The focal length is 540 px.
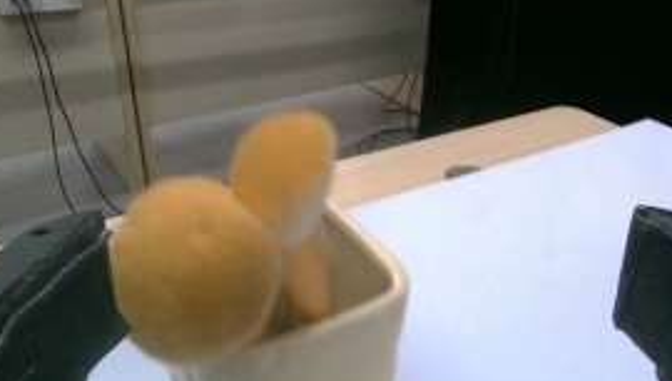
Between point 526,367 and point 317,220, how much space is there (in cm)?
20.9

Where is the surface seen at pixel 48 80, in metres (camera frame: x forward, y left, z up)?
(1.245, 0.681, 0.259)

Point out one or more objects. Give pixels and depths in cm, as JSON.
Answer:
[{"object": "cream cup", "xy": [299, 377], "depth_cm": 18.1}]

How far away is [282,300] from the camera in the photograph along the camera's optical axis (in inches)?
6.84

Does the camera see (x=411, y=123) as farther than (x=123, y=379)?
Yes

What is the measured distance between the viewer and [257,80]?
63.83 inches

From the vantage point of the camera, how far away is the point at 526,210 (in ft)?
1.467

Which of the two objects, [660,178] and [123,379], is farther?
[660,178]

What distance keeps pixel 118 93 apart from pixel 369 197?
1.101 m

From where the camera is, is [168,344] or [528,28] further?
[528,28]

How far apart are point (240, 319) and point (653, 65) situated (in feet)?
4.113

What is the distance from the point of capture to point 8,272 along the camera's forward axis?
0.069 metres

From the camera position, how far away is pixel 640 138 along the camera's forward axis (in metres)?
0.583

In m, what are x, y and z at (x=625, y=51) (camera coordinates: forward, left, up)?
(1.190, -0.623, 0.300)

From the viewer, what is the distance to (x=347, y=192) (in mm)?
486

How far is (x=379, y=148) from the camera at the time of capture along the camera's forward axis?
6.672 ft

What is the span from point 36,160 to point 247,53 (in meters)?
0.655

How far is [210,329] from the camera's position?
0.119m
